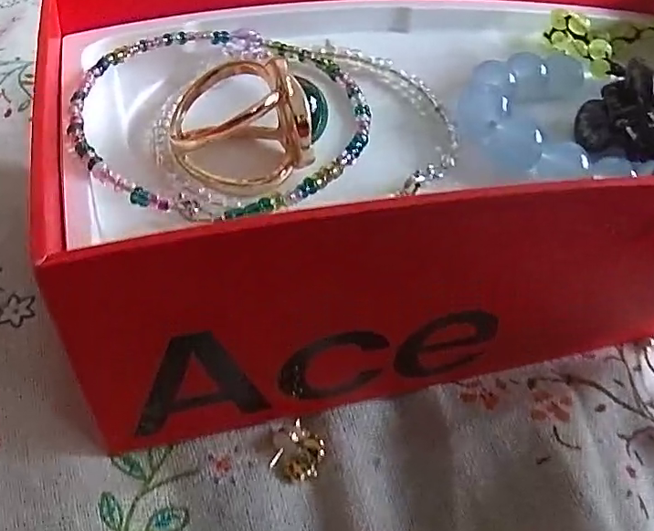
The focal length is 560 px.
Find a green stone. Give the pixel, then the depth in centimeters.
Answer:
[318, 110], 13.1 centimeters

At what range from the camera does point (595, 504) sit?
0.395ft

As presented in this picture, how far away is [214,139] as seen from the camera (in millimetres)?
127

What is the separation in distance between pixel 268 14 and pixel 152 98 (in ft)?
0.136

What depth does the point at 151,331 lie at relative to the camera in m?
0.100

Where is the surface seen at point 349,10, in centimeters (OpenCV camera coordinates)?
(0.5, -6.5, 15.9)

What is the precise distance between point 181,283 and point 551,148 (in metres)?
0.077

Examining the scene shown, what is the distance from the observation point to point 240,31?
0.149m

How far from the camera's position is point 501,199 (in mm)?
100

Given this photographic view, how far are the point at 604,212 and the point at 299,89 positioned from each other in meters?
0.062

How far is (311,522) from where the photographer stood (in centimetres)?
11.6

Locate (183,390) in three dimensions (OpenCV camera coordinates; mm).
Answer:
(-25, 21, 114)

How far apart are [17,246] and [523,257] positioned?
117mm

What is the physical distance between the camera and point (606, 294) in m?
0.130

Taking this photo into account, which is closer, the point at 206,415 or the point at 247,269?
the point at 247,269

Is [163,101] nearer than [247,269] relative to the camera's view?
No

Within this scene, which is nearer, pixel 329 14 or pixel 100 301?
pixel 100 301

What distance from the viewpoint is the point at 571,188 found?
4.01 inches
